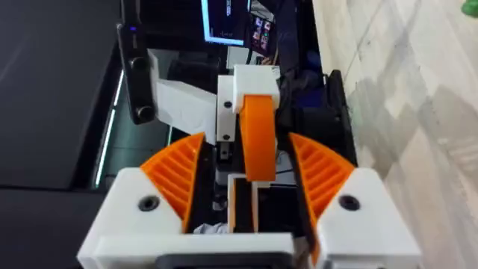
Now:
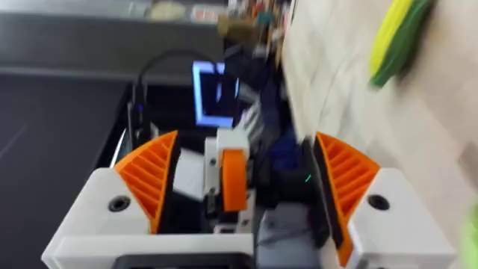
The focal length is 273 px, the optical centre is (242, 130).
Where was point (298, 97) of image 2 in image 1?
[327, 19]
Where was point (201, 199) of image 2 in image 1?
[212, 144]
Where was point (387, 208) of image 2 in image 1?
on the gripper
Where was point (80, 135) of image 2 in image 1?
[82, 52]
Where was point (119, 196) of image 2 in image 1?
on the gripper
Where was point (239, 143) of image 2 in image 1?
[266, 88]
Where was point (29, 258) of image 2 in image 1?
[49, 171]
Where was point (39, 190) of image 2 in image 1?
[48, 109]
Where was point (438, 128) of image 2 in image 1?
out of view
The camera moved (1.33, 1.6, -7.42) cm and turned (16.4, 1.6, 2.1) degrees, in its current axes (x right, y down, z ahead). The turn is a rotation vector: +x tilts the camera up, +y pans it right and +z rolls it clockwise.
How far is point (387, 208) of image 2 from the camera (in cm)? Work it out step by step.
In image 1: it moves with the camera, so can't triangulate
Depth ~ 11.3 cm
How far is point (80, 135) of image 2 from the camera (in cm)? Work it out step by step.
In image 1: (82, 52)
Lens distortion: small
With the camera's turn undone = (82, 52) rotated by (-16.4, -1.6, -2.1) degrees = (76, 137)
Shift in x = 76 - 80 = -4 px, too small to triangulate
Depth ~ 218.0 cm
